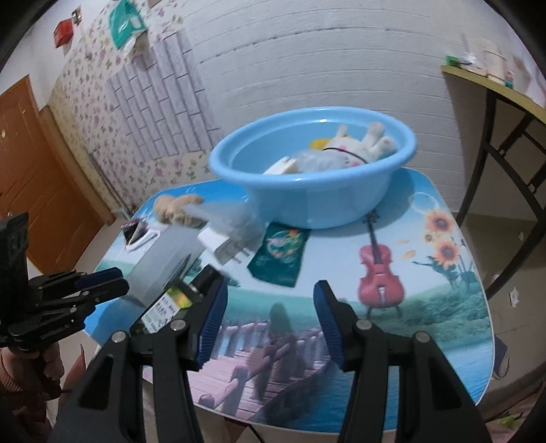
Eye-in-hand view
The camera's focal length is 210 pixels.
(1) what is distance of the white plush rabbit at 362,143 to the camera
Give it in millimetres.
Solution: 232
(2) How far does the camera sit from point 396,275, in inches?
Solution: 6.8
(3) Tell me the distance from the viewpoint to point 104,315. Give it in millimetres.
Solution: 212
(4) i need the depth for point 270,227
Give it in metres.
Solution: 0.250
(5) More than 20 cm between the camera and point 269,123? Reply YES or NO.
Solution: YES
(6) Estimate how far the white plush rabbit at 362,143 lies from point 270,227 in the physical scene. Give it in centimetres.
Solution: 15.9
